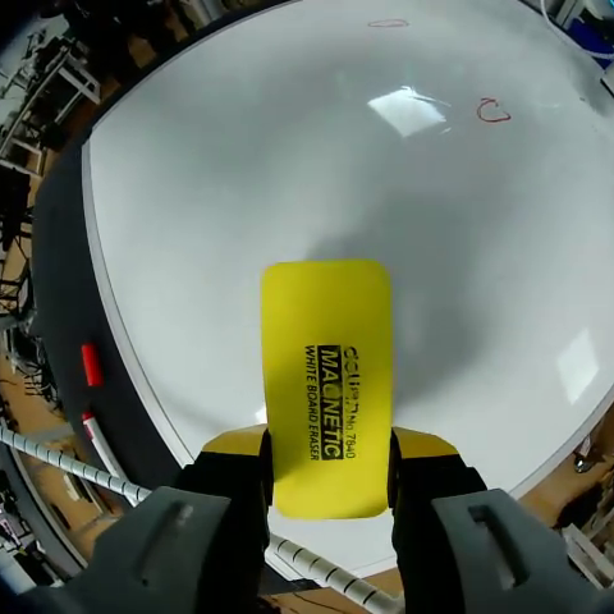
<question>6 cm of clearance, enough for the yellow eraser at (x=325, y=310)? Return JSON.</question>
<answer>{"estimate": true}</answer>
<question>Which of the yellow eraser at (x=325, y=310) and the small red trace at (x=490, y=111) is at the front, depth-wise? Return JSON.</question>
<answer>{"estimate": "yellow eraser"}</answer>
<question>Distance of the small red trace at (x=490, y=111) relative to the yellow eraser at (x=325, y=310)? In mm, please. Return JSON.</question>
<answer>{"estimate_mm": 218}</answer>
